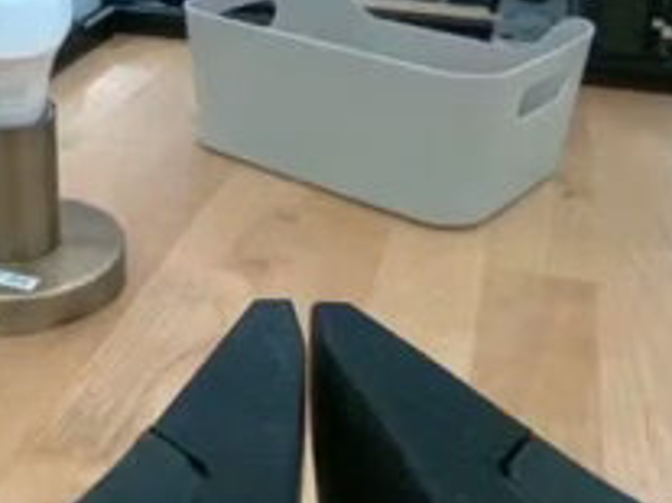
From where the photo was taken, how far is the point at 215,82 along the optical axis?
1.906ft

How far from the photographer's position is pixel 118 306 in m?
0.45

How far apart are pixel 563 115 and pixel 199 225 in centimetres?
20.0

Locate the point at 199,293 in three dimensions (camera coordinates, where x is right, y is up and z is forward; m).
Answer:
(-0.061, -0.018, 0.464)

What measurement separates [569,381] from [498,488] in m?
0.37

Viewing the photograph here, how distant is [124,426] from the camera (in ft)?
1.25

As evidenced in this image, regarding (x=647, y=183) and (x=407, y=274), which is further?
(x=647, y=183)

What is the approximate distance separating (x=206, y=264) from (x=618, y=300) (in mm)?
185

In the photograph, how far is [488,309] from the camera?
18.61 inches

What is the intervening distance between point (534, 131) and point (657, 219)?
8.3 centimetres

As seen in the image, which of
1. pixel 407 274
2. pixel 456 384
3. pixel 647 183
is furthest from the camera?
pixel 647 183

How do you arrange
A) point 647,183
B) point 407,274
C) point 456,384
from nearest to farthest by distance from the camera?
1. point 456,384
2. point 407,274
3. point 647,183

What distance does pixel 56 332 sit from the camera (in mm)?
429

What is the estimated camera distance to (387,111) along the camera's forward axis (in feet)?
1.68

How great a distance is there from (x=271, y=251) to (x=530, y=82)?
146 mm

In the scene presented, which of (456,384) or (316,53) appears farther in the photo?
(316,53)

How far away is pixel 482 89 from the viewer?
48.8 centimetres

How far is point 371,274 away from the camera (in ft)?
1.62

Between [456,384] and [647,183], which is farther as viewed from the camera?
[647,183]

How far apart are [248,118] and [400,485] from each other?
1.682ft

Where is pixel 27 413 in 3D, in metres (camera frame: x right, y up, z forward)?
(-0.113, -0.059, 0.381)

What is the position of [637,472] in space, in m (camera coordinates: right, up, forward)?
(0.102, -0.075, 0.385)

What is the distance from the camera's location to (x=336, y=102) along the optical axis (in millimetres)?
531
